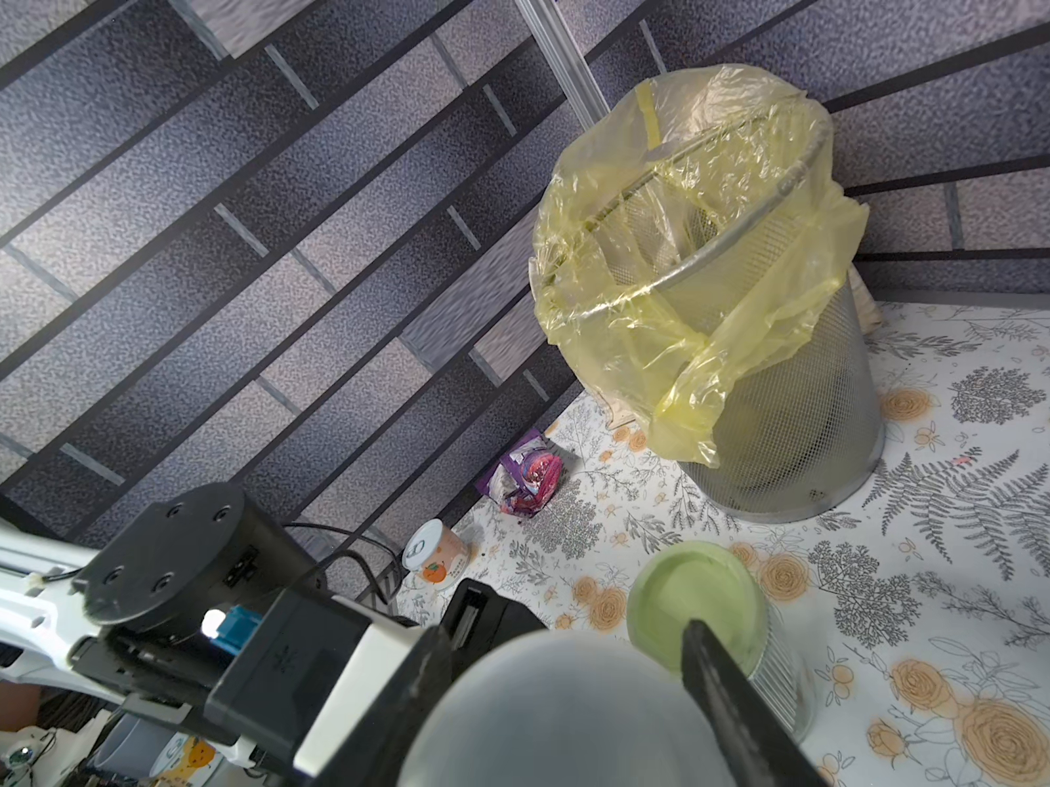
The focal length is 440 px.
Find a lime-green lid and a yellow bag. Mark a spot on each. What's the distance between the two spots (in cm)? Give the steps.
Lime-green lid: at (695, 583), depth ≈ 27.1 cm
Yellow bag: at (700, 227), depth ≈ 44.1 cm
Offset in the image plane ≈ 27.1 cm
Depth offset = 44.1 - 27.1 = 17.0 cm
Straight-line distance = sqrt(offset in the image plane^2 + depth offset^2) = sqrt(27.1^2 + 17.0^2) = 32.0 cm
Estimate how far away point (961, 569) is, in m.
0.310
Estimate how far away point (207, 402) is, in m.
0.587
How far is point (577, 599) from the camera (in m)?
0.490
